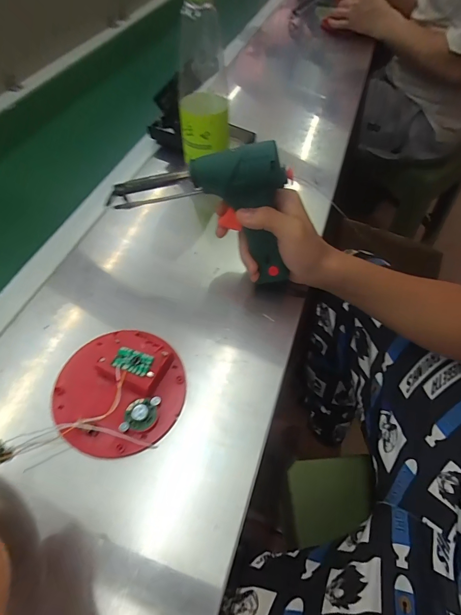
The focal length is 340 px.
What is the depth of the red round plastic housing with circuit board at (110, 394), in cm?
31.5
